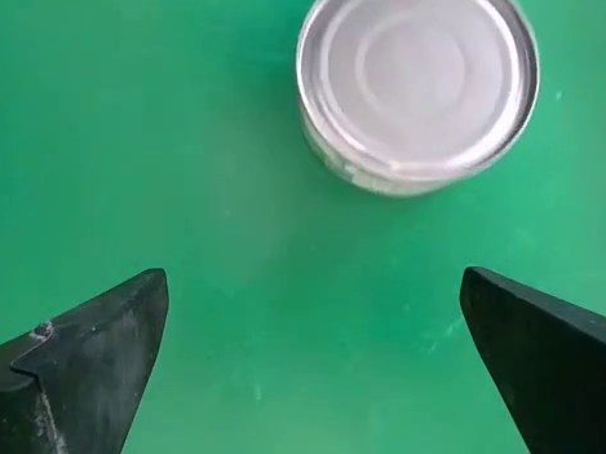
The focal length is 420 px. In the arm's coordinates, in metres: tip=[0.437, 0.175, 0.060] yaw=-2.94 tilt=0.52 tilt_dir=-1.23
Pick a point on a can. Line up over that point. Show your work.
Can: pixel (416, 82)
Where the gripper would land: (325, 291)
Error right in the picture ≈ 0.032 m
Error up in the picture ≈ 0.074 m
Picture right, in the arm's axes = (cos(yaw), sin(yaw)) = (cos(-2.94), sin(-2.94)) = (-0.980, -0.200)
Picture up, in the arm's axes = (-sin(yaw), cos(yaw)) = (0.200, -0.980)
Move = error right * picture right + error up * picture up = 0.032 * (-0.980, -0.200) + 0.074 * (0.200, -0.980) = (-0.017, -0.079) m
Goal = tip + move = (0.437, 0.175) + (-0.017, -0.079) = (0.420, 0.096) m
Distance to move = sqrt((-0.017)^2 + (-0.079)^2) = 0.081 m
Lined up already (within 0.02 m)? 0.081 >= 0.02, so no
